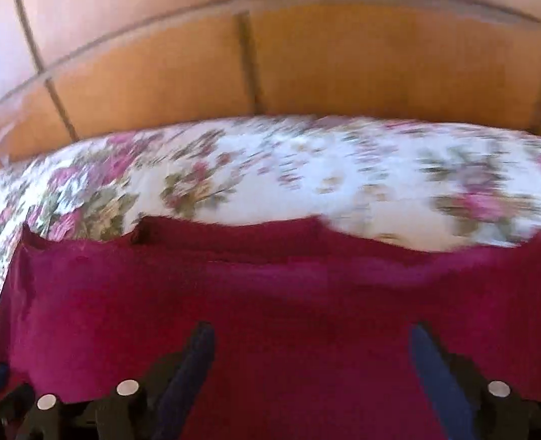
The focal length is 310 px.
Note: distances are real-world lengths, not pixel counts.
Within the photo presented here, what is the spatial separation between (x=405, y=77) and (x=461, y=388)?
1.159ft

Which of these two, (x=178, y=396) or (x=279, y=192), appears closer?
(x=178, y=396)

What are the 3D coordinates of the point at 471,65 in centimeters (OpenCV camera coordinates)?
(22.8, -19.1, 27.8)

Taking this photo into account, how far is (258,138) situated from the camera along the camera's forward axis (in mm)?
284

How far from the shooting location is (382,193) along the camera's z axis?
0.695 feet

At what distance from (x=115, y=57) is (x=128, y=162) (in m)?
0.206

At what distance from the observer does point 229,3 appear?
0.990ft

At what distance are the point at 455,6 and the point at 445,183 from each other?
0.723ft

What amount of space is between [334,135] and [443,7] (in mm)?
204

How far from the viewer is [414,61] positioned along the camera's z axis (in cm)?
30.1

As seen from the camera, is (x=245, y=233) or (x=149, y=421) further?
(x=245, y=233)

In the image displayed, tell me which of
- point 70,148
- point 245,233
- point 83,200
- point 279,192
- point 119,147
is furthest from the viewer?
point 70,148

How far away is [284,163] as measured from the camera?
251 millimetres

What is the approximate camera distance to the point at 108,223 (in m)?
0.252

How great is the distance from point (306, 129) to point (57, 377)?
0.279m

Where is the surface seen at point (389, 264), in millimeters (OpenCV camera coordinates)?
(61, 23, 151)

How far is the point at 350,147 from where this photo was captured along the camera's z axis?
25.3cm

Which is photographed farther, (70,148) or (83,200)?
(70,148)

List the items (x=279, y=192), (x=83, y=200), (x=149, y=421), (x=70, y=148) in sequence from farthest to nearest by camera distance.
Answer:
(x=70, y=148) > (x=83, y=200) > (x=279, y=192) > (x=149, y=421)

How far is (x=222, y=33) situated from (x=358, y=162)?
247 millimetres

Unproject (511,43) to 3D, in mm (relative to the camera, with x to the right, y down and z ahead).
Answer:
(267, -217, 236)

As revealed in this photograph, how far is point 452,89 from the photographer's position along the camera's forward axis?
12.14 inches

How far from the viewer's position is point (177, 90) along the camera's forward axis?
40.7 centimetres
